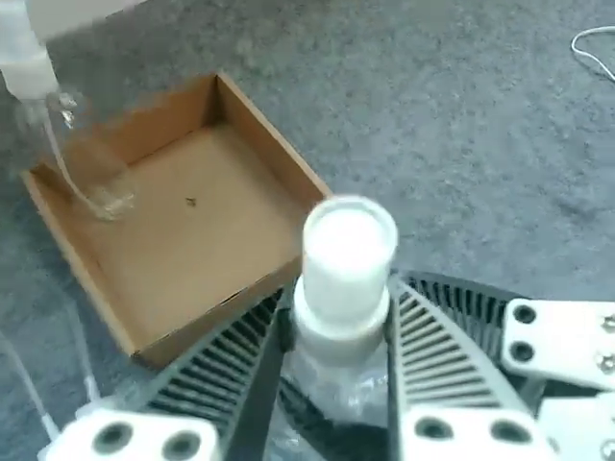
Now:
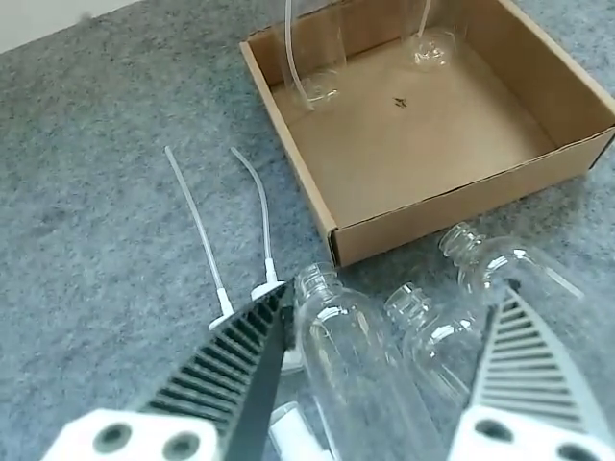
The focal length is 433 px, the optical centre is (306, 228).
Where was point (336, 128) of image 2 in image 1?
[137, 232]
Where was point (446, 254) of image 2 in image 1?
hidden
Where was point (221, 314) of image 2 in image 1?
[50, 440]
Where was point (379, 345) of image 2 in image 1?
hidden
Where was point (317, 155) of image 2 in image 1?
[123, 262]
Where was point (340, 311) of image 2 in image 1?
hidden
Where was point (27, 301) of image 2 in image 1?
out of view
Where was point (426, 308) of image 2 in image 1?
hidden
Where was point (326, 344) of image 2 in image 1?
hidden
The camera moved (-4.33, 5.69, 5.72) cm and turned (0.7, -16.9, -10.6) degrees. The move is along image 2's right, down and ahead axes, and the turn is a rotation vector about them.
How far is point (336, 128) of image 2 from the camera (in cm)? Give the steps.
Same point in image 1: (137, 232)
Lens distortion: small
With the camera's turn undone = (137, 232) rotated by (-0.7, 16.9, 10.6) degrees = (273, 219)
Disparity in y = 219 − 128 = 91 px
Pixels from centre = 219 − 228 = -9 px
Depth = (focal length × move down − pixels from centre × move ahead) ÷ disparity = (433 × 5.69 − (-9) × 5.72) ÷ 91 = (2463.77 − (-51.48)) ÷ 91 = 2515.25 ÷ 91 = 27.6 cm
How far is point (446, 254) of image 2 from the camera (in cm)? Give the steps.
Same point in image 1: hidden, so can't triangulate
Estimated depth ≈ 22.5 cm
